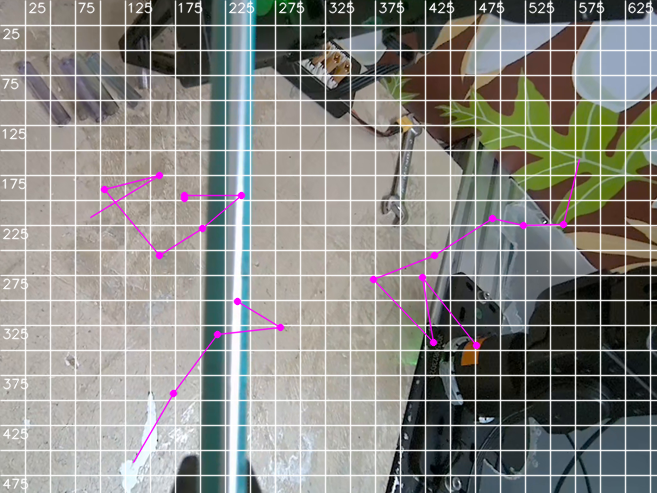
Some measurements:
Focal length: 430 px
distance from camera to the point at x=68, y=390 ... 22.4 cm
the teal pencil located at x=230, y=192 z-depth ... 5.9 cm
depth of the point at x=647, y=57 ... 51.3 cm
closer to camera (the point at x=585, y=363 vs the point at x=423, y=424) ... The point at x=585, y=363
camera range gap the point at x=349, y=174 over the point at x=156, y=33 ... 16.6 cm
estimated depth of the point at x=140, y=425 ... 24.8 cm
